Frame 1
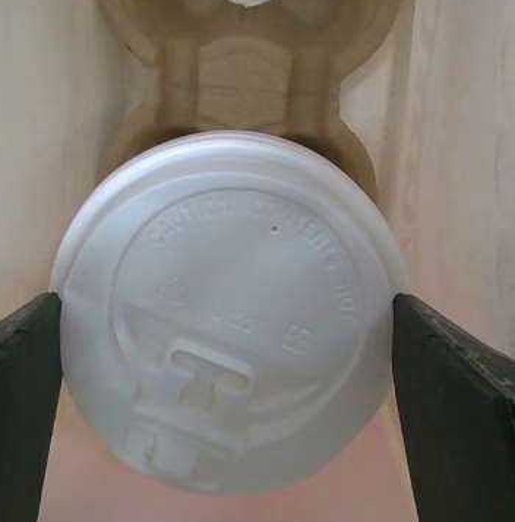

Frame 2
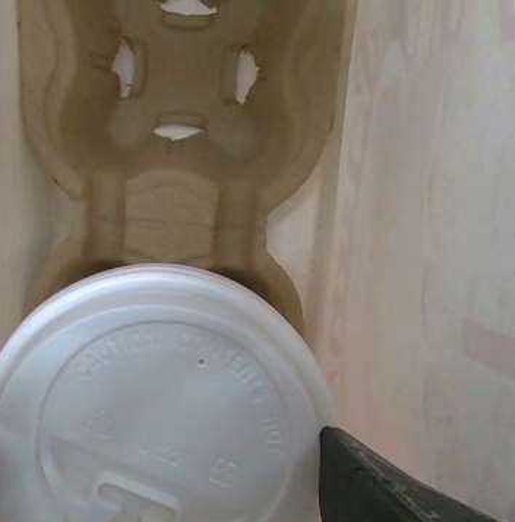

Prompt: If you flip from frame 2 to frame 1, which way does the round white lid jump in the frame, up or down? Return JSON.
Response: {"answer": "up"}

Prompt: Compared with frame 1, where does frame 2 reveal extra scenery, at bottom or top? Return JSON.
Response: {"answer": "top"}

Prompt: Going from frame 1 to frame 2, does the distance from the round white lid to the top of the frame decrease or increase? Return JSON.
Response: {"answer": "increase"}

